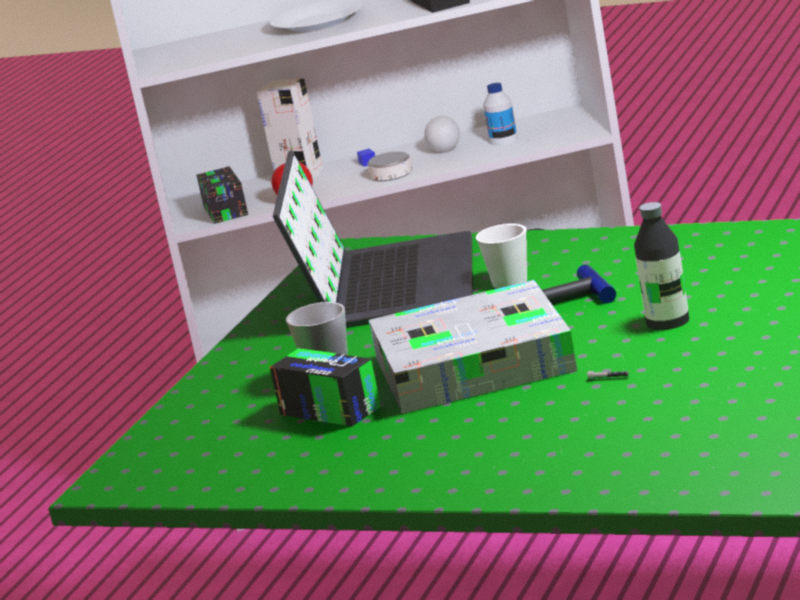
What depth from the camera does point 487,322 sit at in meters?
3.097

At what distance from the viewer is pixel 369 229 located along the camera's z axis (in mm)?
4575

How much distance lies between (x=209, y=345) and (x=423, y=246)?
1.071 metres

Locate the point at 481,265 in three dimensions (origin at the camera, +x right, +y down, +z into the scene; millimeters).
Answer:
(129, -55, 3491)

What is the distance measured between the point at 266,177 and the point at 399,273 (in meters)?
1.057

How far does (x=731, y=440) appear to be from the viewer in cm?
274.9

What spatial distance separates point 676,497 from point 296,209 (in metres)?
1.000

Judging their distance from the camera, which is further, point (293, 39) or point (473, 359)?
point (293, 39)

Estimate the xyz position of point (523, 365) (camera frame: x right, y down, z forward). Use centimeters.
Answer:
(17.0, 9.0, 302.0)

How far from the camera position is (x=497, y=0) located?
419.7cm

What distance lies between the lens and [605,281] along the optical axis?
3.261m

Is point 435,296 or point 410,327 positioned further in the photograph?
point 435,296

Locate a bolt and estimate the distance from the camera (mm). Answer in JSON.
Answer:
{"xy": [594, 375], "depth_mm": 2993}

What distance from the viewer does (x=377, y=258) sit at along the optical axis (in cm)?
357.3

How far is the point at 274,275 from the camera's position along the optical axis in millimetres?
4575

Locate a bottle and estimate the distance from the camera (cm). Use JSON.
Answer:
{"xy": [660, 271], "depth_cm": 307.9}

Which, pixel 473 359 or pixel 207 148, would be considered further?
pixel 207 148

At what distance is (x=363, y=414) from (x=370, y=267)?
0.564 metres

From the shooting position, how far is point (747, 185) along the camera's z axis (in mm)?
5829
